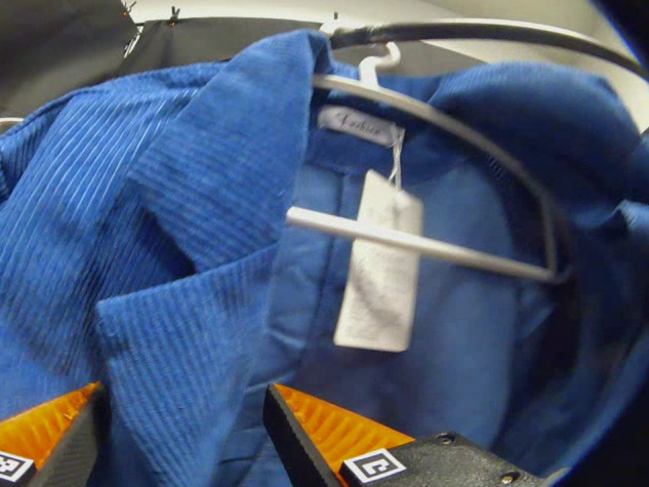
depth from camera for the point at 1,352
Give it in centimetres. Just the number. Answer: 7.0
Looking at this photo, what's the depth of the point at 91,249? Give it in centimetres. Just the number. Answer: 9.9
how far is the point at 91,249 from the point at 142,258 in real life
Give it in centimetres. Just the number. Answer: 2.0
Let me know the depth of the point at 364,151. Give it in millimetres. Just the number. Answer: 204
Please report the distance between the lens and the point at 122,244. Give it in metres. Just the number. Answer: 0.107
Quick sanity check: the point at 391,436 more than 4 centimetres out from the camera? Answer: Yep
